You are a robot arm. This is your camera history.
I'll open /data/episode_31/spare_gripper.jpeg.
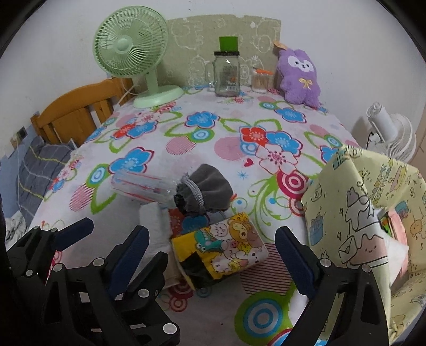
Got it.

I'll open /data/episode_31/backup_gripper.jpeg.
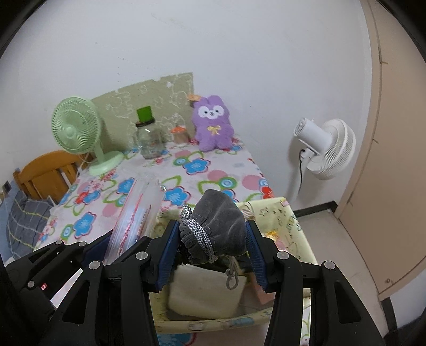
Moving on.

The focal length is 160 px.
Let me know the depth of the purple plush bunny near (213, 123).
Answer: Maybe 53.4 cm.
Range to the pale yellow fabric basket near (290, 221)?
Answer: It's about 19.0 cm away.
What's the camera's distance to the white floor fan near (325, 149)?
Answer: 54.5 cm or so.
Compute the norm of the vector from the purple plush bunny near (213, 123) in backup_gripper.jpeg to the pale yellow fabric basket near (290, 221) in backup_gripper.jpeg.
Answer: I'd say 43.8 cm.
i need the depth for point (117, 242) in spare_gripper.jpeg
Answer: Roughly 16.1 cm.
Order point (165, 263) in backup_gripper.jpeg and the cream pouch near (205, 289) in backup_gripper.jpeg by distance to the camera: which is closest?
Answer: Point (165, 263) in backup_gripper.jpeg is closer to the camera.
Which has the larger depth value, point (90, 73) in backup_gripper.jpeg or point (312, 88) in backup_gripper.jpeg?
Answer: Point (312, 88) in backup_gripper.jpeg is the farther one.
